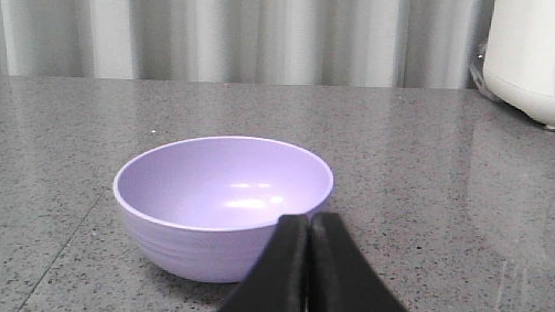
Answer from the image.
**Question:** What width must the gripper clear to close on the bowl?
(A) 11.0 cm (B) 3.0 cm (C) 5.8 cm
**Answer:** A

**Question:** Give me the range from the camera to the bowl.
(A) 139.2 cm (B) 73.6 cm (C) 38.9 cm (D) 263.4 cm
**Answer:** C

